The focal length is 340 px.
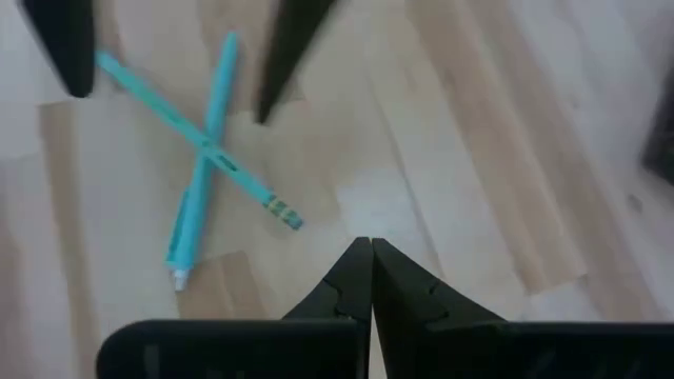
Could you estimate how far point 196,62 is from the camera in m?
0.194

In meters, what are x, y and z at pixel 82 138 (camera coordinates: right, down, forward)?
(-0.130, -0.027, 0.172)

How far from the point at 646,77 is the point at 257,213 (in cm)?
29.8

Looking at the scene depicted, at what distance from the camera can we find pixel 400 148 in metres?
0.202

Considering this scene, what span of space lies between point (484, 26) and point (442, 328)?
0.806 feet

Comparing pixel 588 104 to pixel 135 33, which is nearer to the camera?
pixel 135 33

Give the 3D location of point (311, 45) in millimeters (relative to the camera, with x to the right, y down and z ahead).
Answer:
(-8, -43, 100)

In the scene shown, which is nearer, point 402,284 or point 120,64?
point 402,284

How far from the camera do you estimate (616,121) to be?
0.237 m

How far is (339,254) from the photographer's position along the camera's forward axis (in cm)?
18.0

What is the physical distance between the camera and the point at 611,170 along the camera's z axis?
22.5cm

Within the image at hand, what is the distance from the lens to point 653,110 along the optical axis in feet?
0.806

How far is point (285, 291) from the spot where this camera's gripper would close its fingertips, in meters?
0.078

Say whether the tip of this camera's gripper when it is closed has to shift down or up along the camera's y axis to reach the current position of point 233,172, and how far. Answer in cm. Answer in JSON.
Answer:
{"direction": "up", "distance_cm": 2.9}

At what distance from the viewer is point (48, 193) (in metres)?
0.163

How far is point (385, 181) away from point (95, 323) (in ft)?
0.516

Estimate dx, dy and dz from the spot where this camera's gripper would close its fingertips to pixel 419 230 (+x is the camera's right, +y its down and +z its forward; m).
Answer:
(0.035, 0.003, 0.082)

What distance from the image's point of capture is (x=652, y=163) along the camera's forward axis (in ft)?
0.756

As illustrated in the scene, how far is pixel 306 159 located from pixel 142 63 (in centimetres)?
10.5

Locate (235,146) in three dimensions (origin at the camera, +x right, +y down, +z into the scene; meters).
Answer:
(-0.056, -0.024, 0.185)

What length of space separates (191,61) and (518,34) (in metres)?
0.221

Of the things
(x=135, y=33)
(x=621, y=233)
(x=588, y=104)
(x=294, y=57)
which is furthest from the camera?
(x=588, y=104)

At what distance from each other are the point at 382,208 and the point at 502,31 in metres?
0.162

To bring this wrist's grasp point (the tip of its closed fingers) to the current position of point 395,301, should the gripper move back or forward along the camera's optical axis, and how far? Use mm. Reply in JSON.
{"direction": "back", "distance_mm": 35}

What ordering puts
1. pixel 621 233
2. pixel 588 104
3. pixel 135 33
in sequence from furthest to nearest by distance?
pixel 588 104
pixel 621 233
pixel 135 33

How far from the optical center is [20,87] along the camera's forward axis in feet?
0.569

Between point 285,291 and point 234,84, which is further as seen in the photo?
point 234,84
